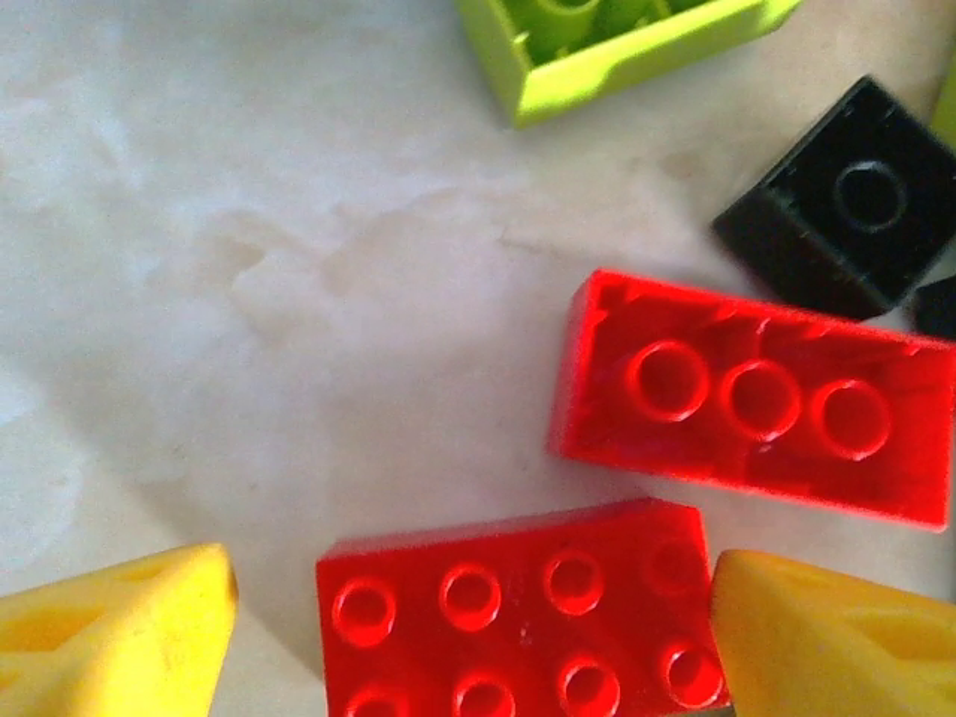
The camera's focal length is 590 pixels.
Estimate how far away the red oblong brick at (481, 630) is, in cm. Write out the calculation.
True size ≈ 6.1 cm
Endpoints: (323, 652), (709, 599)
Size in pixels = sqrt((709 - 323)^2 + (652 - 599)^2) = 390 px
Distance = focal length * true size / size in pixels = 590 * 6.1 / 390 = 9.2 cm
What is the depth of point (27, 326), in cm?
11.3
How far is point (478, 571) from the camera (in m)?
0.091
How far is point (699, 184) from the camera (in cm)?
12.5
